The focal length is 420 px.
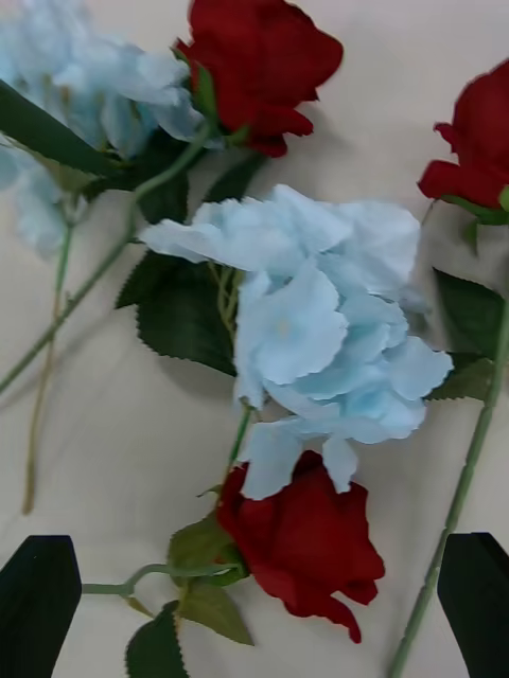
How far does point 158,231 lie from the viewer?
211 millimetres

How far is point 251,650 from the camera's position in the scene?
0.24 meters

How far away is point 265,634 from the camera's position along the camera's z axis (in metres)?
0.24

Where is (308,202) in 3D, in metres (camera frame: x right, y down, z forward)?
(0.023, -0.055, 0.165)

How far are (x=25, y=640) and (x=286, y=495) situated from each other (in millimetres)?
120

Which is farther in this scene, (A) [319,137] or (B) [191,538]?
(A) [319,137]

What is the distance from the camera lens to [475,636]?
0.279 feet

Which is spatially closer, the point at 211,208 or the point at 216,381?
the point at 211,208

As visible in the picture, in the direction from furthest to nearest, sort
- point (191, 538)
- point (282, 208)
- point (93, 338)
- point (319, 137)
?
1. point (93, 338)
2. point (319, 137)
3. point (191, 538)
4. point (282, 208)

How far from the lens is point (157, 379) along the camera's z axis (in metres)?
0.27

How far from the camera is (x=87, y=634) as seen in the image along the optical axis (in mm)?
268

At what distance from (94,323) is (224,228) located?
15.3 centimetres

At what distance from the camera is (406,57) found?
24.3 cm

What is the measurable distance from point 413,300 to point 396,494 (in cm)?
10.5

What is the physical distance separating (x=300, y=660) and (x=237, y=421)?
138 mm

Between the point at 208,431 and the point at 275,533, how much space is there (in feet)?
0.30

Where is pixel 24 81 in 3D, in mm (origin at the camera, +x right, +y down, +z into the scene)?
(-122, -142, 225)

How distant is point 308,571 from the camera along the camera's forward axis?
6.74 inches

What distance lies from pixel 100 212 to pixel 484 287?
24.8 centimetres

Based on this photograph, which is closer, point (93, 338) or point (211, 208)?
point (211, 208)

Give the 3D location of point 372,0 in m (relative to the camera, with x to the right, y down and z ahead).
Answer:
(0.075, -0.207, 0.251)

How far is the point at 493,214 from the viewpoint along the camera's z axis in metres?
0.19

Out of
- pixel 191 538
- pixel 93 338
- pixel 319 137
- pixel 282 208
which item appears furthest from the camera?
pixel 93 338
